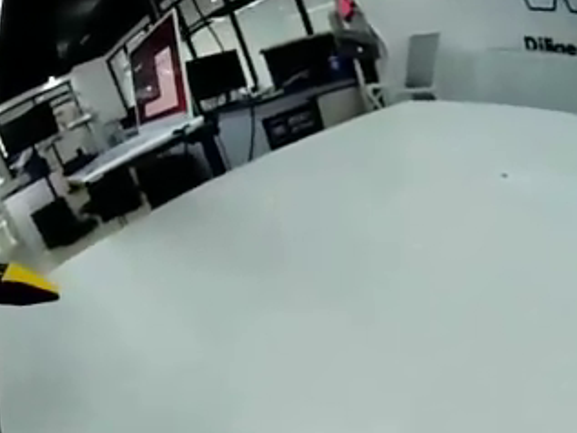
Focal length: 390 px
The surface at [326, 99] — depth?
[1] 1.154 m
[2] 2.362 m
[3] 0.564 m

2

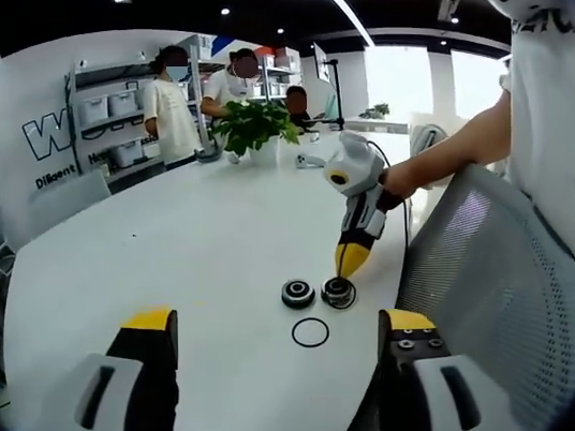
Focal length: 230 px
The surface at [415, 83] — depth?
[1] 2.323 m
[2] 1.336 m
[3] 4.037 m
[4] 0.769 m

3

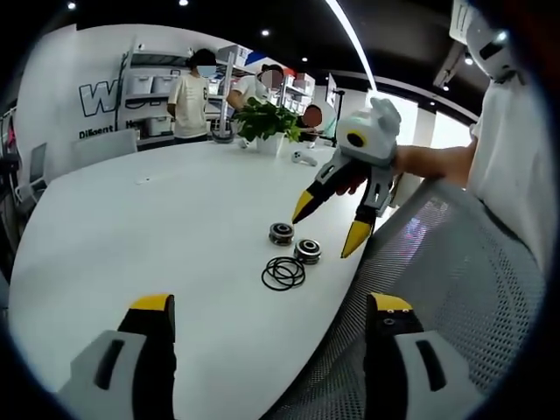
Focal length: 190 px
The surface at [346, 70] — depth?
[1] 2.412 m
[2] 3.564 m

2

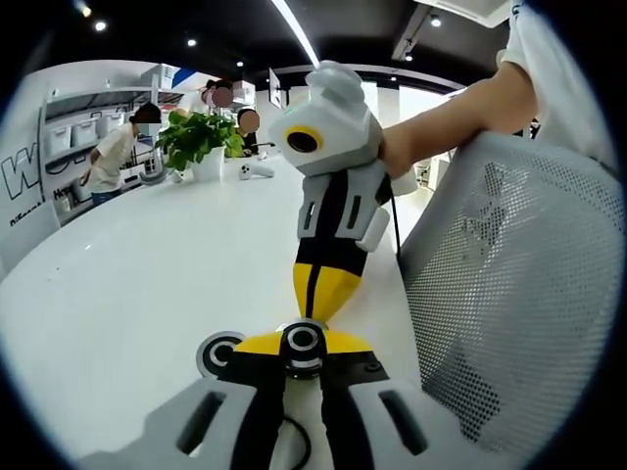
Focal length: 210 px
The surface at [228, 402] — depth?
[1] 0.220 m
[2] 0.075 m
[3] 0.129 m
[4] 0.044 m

4

